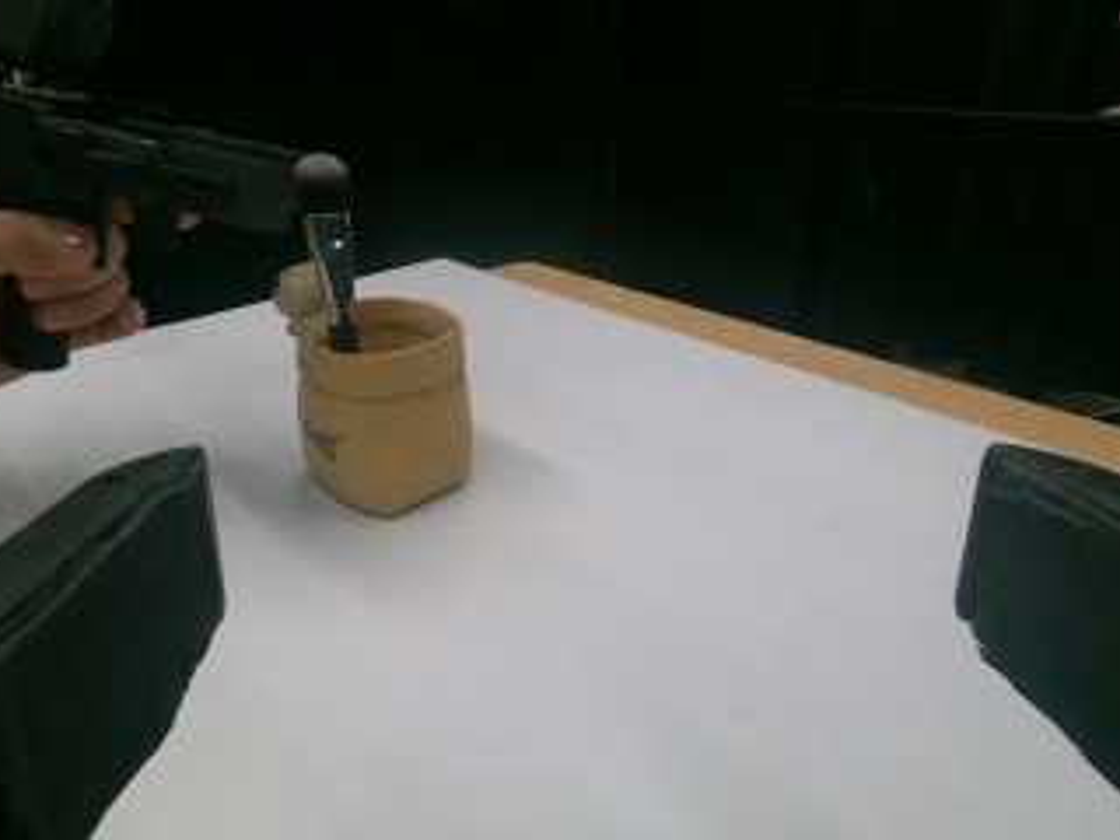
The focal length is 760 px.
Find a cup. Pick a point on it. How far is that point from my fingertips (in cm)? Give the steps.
Where the fingertips would meet: at (576, 464), depth ≈ 11.2 cm
Cup: at (379, 393), depth ≈ 30.9 cm
Ahead = object depth - fingertip depth = 30.9 - 11.2 = 19.7 cm
Right of the fingertips ≈ -6.4 cm
Down from the fingertips ≈ -1.7 cm
Total distance = √(ahead² + right² + down²) = √(19.7² + (-6.4)² + (-1.7)²) = 20.8 cm
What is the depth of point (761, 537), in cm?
31.6
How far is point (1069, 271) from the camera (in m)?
1.70
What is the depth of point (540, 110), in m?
1.43
